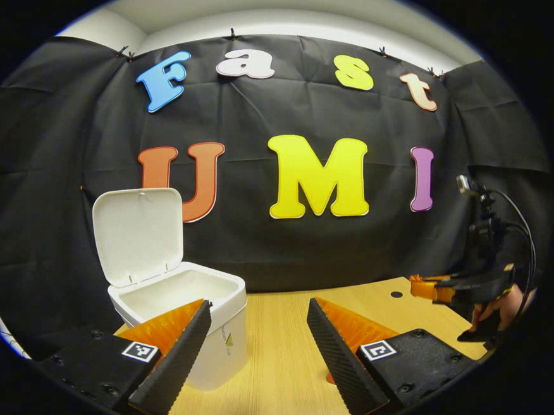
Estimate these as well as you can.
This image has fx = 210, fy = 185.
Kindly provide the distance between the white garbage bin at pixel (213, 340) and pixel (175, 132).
They're about 67.7 cm apart.
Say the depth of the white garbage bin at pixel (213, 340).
About 22.5 cm from the camera.
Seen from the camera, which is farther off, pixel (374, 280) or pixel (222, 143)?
Pixel (374, 280) is deeper.
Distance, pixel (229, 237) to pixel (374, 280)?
roughly 59.5 cm
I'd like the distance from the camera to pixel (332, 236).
Close to 65.1 cm.
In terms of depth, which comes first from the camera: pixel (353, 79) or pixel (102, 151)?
Pixel (102, 151), I think.
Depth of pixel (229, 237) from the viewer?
Roughly 63.0 cm from the viewpoint.
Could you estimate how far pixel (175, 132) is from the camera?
Estimated at 58.1 cm.
